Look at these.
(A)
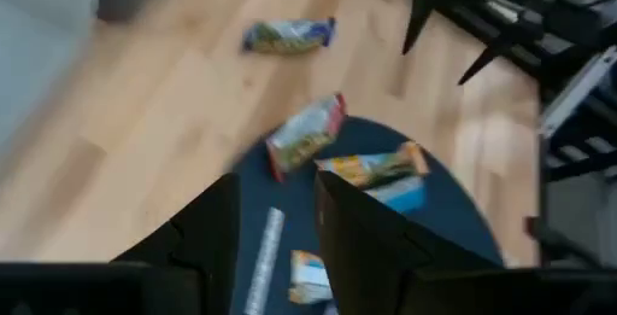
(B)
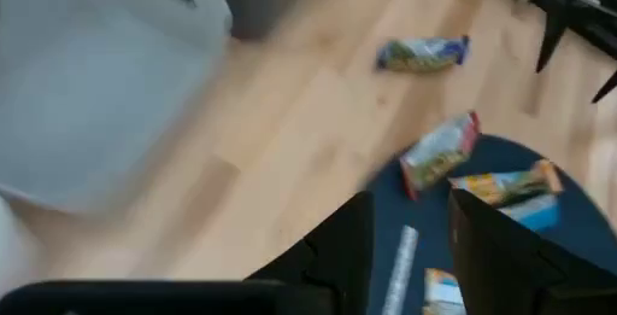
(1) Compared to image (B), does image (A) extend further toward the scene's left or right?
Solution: right
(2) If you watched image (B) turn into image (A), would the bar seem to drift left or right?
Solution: left
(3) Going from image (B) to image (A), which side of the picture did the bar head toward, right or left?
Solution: left
